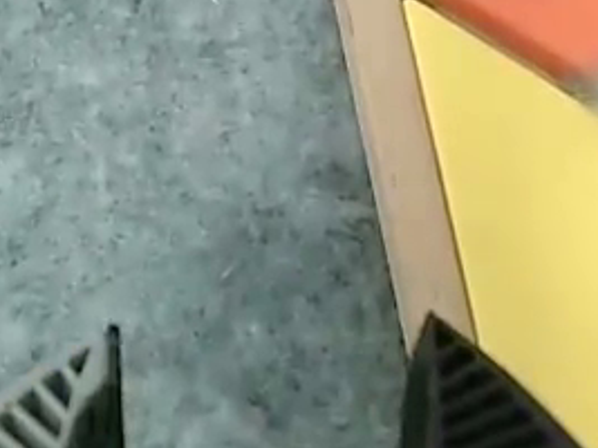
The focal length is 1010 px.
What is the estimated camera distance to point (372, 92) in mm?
176

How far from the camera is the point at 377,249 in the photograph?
0.178 m

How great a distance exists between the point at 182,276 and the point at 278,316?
0.060 ft

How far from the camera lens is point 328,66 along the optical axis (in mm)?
186

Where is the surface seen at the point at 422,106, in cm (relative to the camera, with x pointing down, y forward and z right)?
(-2.0, 17.5, 2.1)

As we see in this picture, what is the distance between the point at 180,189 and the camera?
0.180 meters

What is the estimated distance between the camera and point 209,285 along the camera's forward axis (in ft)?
0.576

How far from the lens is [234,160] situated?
181 mm

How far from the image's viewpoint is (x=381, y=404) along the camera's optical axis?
0.171 metres

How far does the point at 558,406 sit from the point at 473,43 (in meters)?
0.063

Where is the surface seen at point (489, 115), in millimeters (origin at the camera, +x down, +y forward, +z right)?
(-18, 174, 32)

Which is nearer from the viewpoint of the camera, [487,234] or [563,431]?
[563,431]

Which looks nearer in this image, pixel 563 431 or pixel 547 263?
pixel 563 431

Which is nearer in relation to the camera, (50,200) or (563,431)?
(563,431)

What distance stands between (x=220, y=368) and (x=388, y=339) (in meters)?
0.029

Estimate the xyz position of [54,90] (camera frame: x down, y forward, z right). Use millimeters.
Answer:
(-25, 184, -45)

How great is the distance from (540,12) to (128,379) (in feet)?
0.313

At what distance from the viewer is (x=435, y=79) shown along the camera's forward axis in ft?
0.576

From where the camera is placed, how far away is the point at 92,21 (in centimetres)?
18.8

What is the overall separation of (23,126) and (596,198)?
101mm
